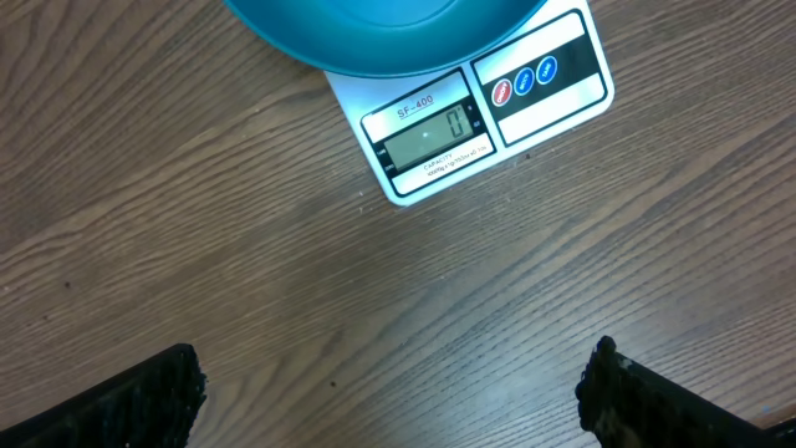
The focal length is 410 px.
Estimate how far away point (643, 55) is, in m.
0.25
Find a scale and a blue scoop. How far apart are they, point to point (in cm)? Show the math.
Scale: at (443, 122), depth: about 24.5 cm
Blue scoop: at (361, 37), depth: about 22.2 cm
Difference across the image: about 6.3 cm
Depth difference = 24.5 - 22.2 = 2.3 cm
Distance = sqrt(difference across the image^2 + depth difference^2) = sqrt(6.3^2 + 2.3^2) = 6.7 cm
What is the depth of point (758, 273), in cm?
27.2
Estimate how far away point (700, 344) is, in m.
0.28
